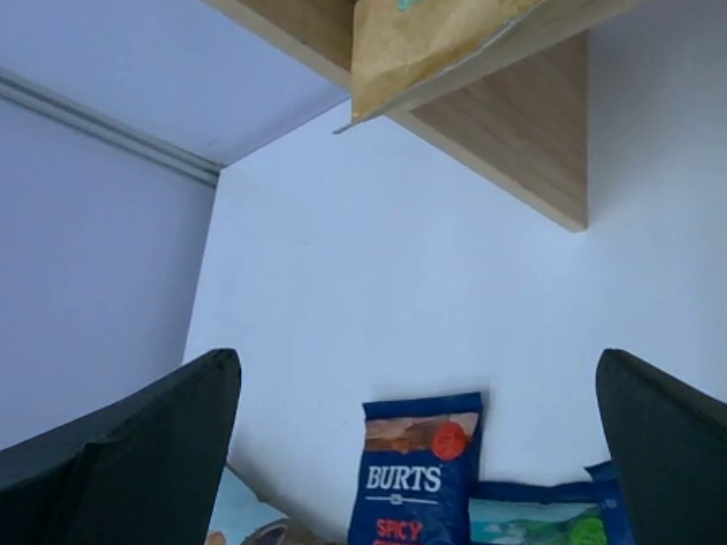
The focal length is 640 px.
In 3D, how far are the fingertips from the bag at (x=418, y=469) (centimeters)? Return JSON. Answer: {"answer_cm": 37.7}
